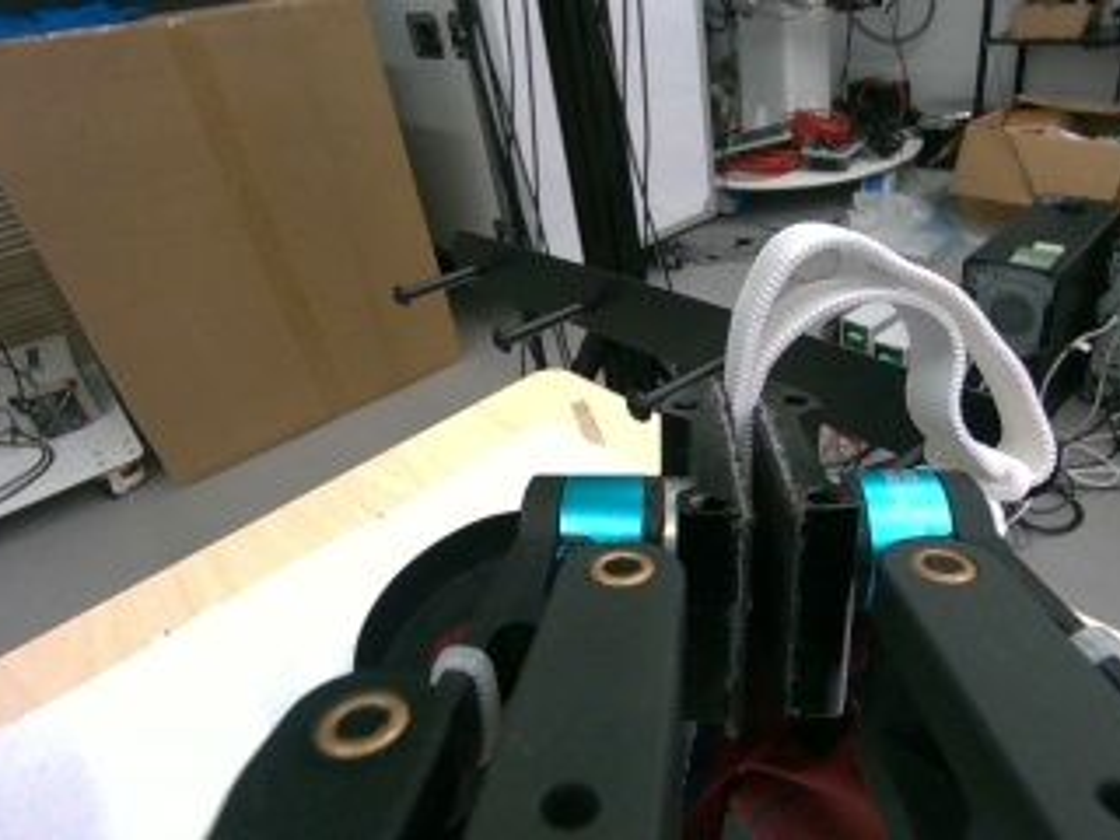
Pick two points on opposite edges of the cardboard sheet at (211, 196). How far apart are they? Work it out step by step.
Actual size: about 72.3 cm
Edges: (50, 271), (393, 113)
Size in the image = sqrt((393 - 50)^2 + (271 - 113)^2) = 378 px
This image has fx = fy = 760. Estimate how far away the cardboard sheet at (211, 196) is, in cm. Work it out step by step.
Depth = focal length * actual size / size in the image = 760 * 72.3 / 378 = 145.4 cm
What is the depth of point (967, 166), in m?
2.289
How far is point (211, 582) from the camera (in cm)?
46.4
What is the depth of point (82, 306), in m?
1.429
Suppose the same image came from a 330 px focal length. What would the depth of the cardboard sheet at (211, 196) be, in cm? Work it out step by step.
Depth = focal length * actual size / size in the image = 330 * 72.3 / 378 = 63.1 cm
